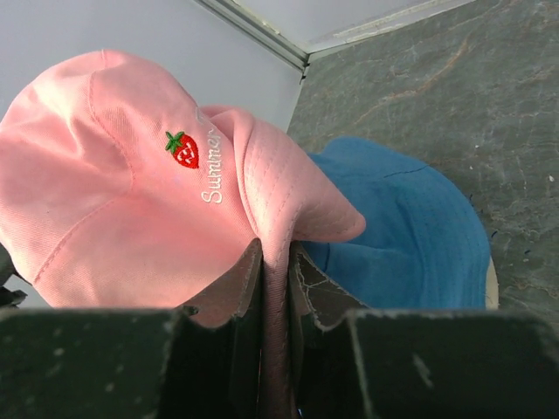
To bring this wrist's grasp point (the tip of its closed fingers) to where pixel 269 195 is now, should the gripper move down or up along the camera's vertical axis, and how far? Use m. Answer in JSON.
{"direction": "up", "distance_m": 0.023}

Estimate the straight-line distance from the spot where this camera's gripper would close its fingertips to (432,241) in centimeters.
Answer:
11.5

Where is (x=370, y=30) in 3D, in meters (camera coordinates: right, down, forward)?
(0.151, -0.297, 0.557)

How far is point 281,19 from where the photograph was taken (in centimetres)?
65.7

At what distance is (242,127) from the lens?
0.146 meters

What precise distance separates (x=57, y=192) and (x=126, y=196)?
2.8cm

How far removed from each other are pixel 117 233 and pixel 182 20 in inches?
24.22

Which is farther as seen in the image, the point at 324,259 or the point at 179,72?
the point at 179,72

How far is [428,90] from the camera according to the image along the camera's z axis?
0.431m

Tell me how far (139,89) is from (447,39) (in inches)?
16.86

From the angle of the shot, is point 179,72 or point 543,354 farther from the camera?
point 179,72

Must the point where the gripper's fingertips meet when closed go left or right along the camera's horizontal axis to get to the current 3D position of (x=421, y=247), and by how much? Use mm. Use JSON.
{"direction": "right", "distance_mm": 90}

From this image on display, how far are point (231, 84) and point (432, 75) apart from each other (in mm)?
404

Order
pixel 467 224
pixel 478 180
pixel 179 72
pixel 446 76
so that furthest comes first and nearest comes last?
pixel 179 72 → pixel 446 76 → pixel 478 180 → pixel 467 224

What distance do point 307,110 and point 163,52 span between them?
283mm

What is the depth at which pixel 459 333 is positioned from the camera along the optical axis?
0.109 ft

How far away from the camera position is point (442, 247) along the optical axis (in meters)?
0.209

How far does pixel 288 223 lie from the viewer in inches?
4.68

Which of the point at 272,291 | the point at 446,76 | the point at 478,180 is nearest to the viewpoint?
the point at 272,291

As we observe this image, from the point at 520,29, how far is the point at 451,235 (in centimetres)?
29.2

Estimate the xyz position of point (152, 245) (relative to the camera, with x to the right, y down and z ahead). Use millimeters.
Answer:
(-53, 15, 142)

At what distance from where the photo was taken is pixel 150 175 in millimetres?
147

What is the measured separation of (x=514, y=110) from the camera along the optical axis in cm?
33.6

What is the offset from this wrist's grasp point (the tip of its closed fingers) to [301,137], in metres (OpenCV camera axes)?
(0.044, -0.153, 0.487)

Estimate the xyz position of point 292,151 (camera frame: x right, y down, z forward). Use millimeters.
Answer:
(5, -24, 140)

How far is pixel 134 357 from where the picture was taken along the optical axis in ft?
0.103

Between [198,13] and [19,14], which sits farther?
[198,13]
